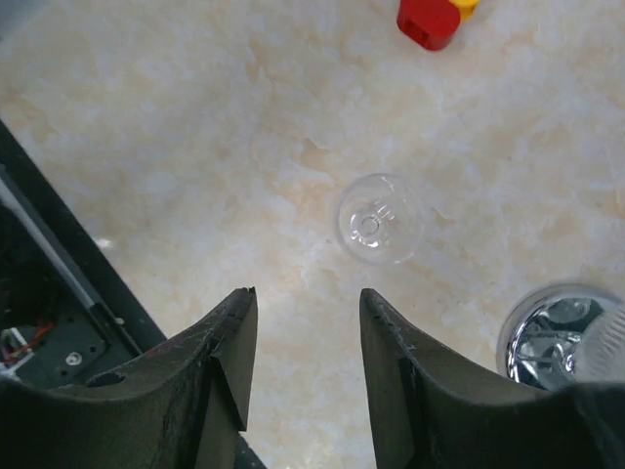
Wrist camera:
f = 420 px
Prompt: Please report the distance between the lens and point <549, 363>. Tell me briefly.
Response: Close to 40.3cm.

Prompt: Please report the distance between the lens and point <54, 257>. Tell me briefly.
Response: Close to 45.3cm.

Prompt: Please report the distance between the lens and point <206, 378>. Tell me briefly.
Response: Close to 8.2cm.

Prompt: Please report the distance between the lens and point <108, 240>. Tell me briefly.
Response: Close to 45.7cm.

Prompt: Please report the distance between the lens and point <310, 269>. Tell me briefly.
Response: Close to 44.1cm.

